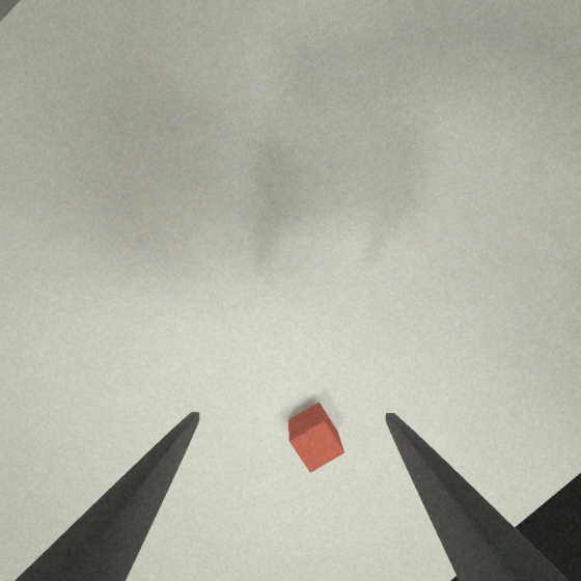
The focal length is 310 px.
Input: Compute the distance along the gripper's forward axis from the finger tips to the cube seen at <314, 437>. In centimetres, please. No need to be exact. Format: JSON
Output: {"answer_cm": 9}
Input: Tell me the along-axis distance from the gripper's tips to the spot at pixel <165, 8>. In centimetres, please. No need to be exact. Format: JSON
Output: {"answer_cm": 12}
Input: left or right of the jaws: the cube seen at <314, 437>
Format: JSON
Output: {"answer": "right"}
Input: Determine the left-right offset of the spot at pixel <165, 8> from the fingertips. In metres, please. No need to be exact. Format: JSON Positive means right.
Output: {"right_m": -0.09}
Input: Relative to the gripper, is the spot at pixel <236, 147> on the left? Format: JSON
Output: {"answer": true}
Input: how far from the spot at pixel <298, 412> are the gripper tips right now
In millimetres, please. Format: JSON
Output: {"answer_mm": 139}
